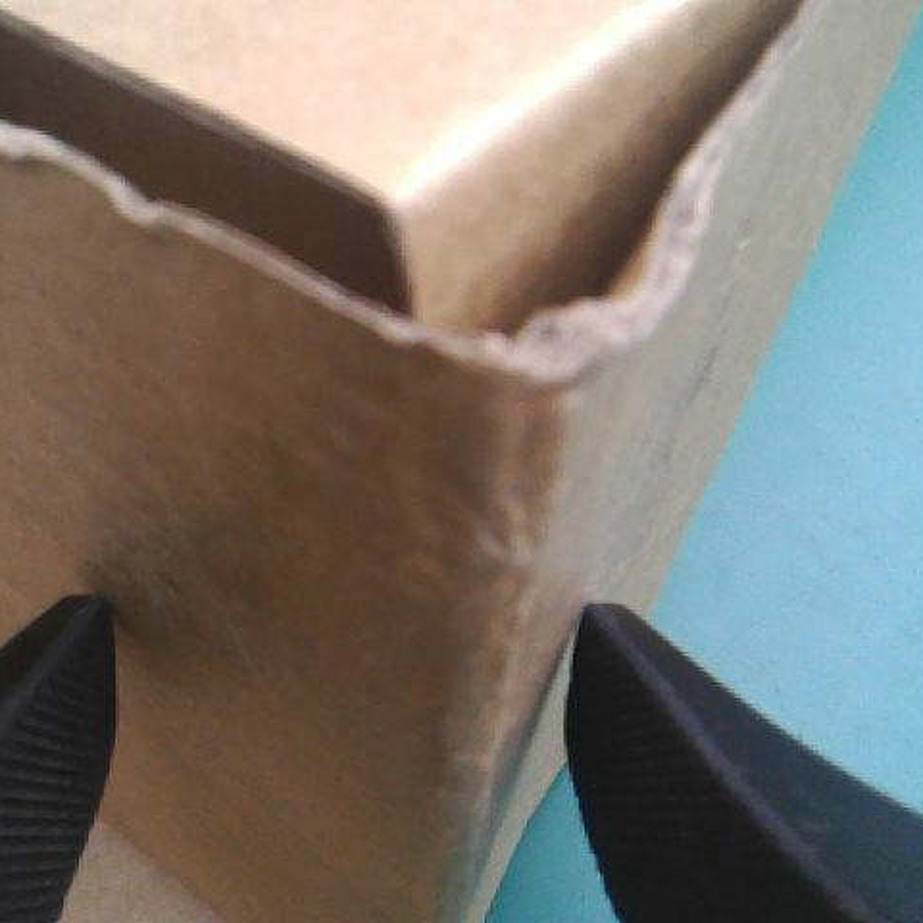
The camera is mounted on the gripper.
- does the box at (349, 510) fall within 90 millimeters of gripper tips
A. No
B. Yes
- B. Yes
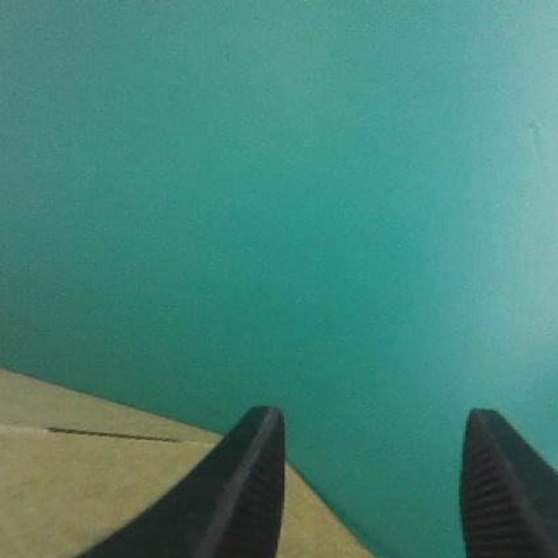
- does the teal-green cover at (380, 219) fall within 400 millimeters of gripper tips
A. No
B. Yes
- B. Yes
